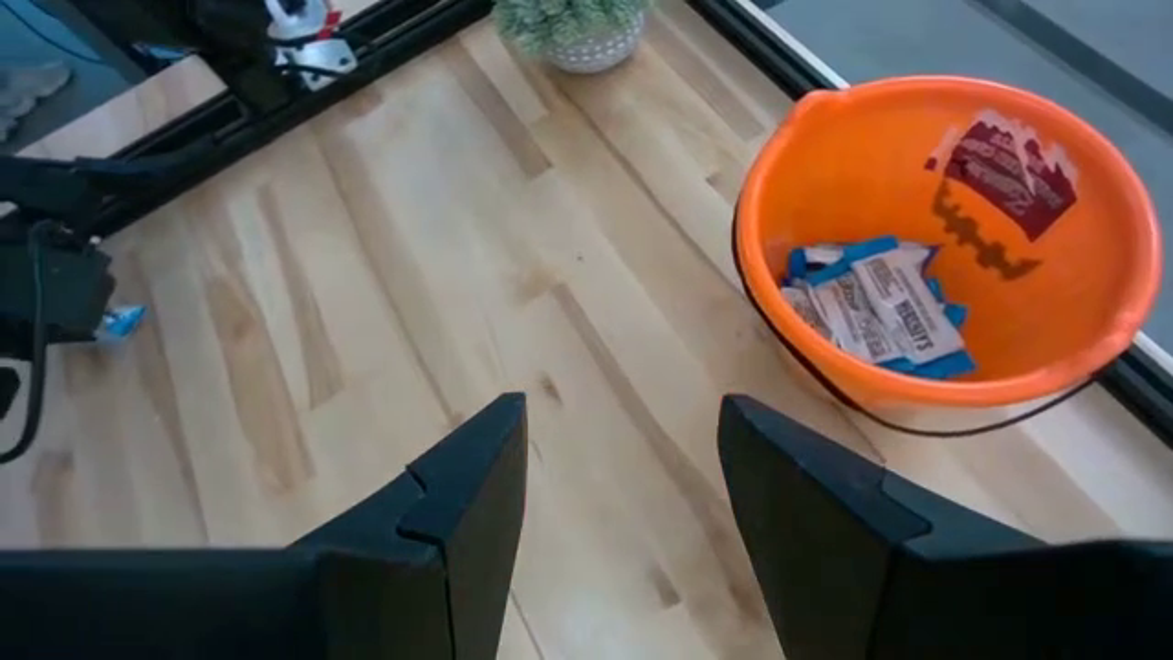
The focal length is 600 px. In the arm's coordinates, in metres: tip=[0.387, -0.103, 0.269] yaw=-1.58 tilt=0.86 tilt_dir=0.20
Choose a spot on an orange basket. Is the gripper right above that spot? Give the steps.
Orange basket: pixel (950, 164)
Going straight down, the gripper lands at: (711, 569)
Offset right in the image ≈ 0.150 m
Offset up in the image ≈ 0.192 m
Image right, in the arm's axes = (cos(yaw), sin(yaw)) = (cos(-1.58), sin(-1.58)) = (-0.009, -1.000)
Image up, in the arm's axes = (-sin(yaw), cos(yaw)) = (1.000, -0.009)
Move = offset right * image right + offset up * image up = 0.150 * (-0.009, -1.000) + 0.192 * (1.000, -0.009) = (0.191, -0.152) m
Target = tip + move = (0.387, -0.103) + (0.191, -0.152) = (0.578, -0.255) m
Distance to move = sqrt(0.191^2 + (-0.152)^2) = 0.244 m
Lined up (within 0.02 m)? 0.244 >= 0.02, so no
